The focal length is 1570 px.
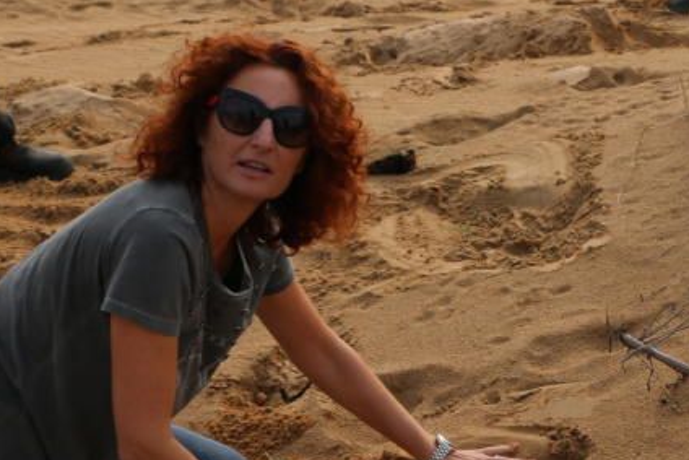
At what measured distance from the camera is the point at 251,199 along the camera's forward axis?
102 inches

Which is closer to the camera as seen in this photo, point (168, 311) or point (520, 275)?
point (168, 311)

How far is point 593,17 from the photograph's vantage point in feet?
19.9

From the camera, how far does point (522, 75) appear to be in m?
5.47

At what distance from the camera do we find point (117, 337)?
8.20 ft

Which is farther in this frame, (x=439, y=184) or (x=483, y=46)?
(x=483, y=46)

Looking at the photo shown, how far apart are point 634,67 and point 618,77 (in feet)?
0.35

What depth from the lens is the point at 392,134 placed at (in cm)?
506

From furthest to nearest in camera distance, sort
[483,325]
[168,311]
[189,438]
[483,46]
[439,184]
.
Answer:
[483,46], [439,184], [483,325], [189,438], [168,311]

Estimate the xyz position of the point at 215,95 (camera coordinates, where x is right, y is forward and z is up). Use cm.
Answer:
(-21, 263, 22)

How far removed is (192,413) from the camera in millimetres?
3722

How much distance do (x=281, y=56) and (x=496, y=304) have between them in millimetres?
1400

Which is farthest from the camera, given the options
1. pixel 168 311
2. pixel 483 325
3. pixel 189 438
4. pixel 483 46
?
pixel 483 46

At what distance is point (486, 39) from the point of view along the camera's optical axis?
597 centimetres

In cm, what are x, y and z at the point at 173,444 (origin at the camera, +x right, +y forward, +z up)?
(-28, 255, -35)

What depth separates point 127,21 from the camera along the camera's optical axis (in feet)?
23.6

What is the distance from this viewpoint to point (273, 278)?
114 inches

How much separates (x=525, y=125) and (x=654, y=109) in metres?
0.43

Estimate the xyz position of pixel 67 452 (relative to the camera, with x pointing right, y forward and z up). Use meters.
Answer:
(-0.48, 2.73, -0.39)

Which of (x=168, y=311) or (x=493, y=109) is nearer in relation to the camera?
(x=168, y=311)

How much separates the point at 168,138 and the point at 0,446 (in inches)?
24.1

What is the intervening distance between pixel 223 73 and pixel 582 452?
3.58ft

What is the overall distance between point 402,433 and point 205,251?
0.66 m
